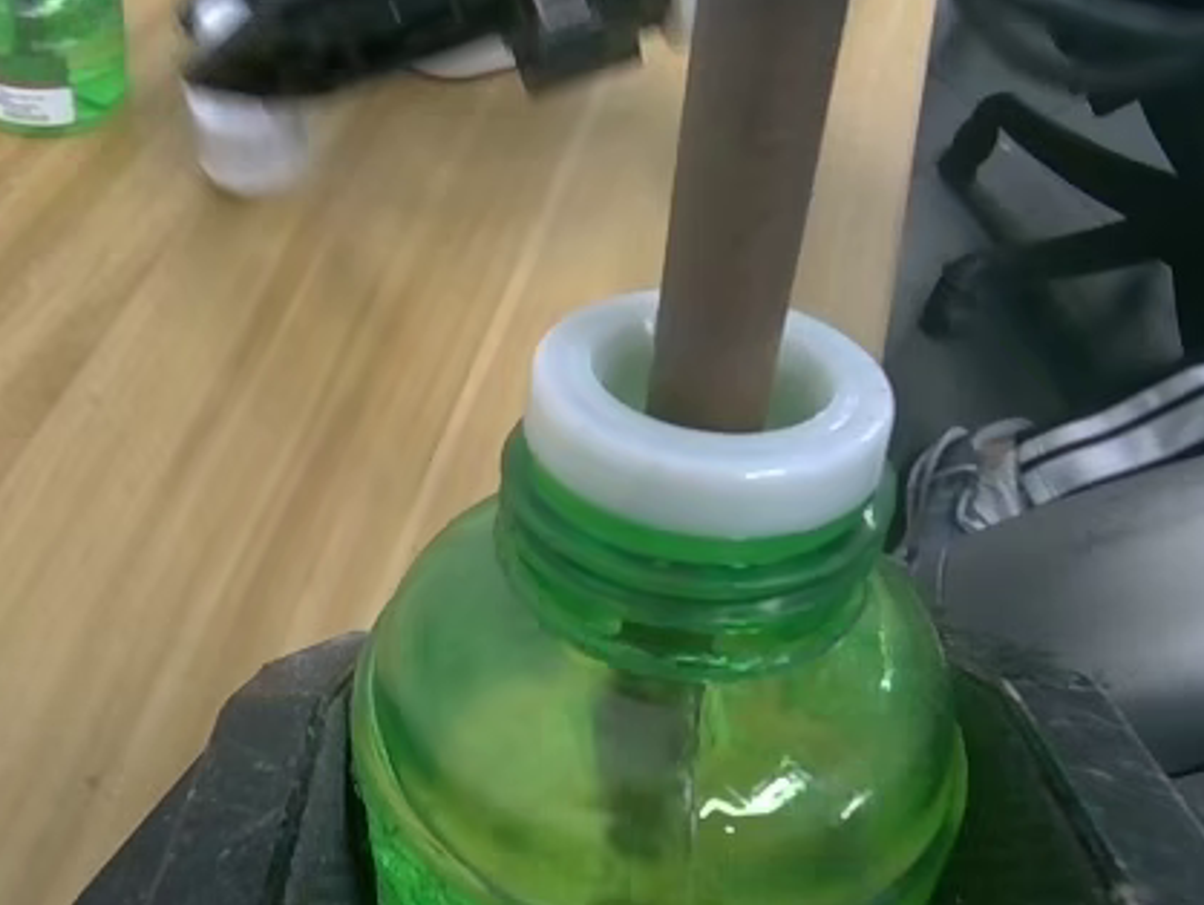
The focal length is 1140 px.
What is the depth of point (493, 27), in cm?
25.3
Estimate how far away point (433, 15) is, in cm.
24.9
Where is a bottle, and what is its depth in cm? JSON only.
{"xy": [663, 770], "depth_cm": 6.7}
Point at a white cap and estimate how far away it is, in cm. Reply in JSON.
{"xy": [790, 476], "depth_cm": 5.9}
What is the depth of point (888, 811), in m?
0.07
